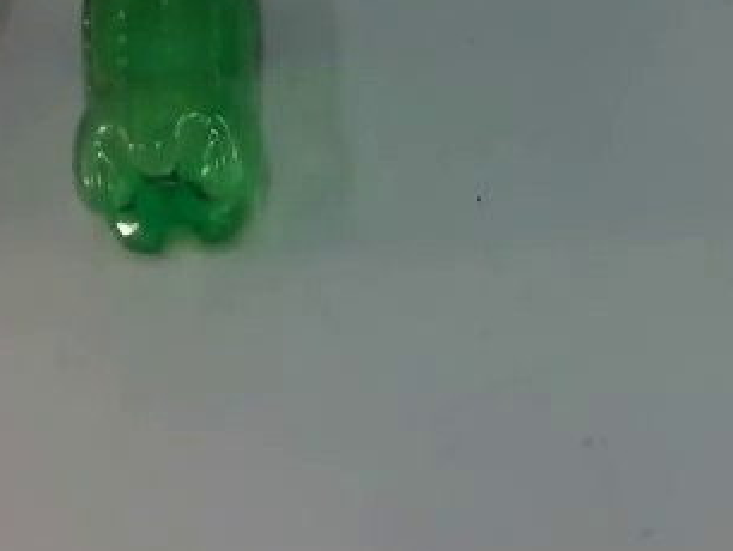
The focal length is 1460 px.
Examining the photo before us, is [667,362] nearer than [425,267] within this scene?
Yes

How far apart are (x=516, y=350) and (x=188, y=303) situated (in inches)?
4.54

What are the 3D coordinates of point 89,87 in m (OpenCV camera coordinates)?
(-0.096, -0.066, 0.527)

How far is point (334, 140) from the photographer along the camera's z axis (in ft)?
1.82

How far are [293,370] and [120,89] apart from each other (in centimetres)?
11.5

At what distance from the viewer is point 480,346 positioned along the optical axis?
0.48 m

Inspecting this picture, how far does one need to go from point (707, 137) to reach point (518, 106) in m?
0.07

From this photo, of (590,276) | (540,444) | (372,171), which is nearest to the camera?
(540,444)

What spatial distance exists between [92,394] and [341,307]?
86 millimetres

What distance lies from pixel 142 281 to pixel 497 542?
164 mm

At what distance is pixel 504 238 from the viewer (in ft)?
1.68

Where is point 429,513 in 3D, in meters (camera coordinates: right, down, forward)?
(0.019, 0.073, 0.443)

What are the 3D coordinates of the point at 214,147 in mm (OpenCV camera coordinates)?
(-51, -43, 500)

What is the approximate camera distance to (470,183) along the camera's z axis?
532 mm

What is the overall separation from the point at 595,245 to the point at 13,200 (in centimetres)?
21.4

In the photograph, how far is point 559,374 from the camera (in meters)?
0.47

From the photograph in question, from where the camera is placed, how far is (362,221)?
0.53 meters

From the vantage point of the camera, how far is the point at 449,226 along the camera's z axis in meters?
0.52

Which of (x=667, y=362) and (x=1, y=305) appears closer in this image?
(x=667, y=362)

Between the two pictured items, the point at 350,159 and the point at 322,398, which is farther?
the point at 350,159

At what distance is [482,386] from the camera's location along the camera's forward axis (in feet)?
1.55

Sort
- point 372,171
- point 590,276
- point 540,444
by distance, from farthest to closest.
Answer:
point 372,171 > point 590,276 > point 540,444

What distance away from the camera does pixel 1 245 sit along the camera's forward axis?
1.766 ft
